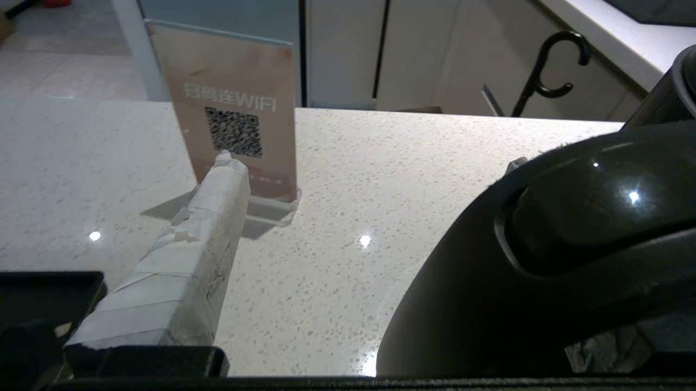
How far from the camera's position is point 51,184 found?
1.074 feet

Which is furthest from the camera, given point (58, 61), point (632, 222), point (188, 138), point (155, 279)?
point (58, 61)

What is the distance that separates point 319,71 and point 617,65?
4.224ft

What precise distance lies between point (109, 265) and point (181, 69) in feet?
0.537

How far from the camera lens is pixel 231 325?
0.823 feet

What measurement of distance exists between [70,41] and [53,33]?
6.59 inches

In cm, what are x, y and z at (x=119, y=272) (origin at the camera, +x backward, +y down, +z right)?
(-27.1, 5.7, -18.0)

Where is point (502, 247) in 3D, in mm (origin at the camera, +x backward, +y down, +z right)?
(-63, 9, 27)

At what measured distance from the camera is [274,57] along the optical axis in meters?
0.230

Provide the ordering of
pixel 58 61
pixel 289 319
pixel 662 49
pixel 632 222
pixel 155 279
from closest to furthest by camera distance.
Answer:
pixel 632 222 → pixel 155 279 → pixel 289 319 → pixel 662 49 → pixel 58 61

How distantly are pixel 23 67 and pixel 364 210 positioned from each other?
8.725 feet

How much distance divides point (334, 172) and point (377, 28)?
1383 millimetres

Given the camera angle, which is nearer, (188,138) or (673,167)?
(673,167)

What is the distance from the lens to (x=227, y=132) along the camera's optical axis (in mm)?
281

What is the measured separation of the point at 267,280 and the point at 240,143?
114 millimetres

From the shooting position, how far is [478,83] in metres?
1.377

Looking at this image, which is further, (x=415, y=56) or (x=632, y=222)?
(x=415, y=56)

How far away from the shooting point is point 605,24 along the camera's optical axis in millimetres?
626

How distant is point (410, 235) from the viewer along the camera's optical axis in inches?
12.56

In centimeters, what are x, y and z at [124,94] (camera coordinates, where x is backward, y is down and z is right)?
(-188.7, -57.4, -122.6)

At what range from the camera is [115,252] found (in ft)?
0.928

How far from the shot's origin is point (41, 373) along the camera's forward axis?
0.616ft

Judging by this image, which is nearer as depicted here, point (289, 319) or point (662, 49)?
point (289, 319)
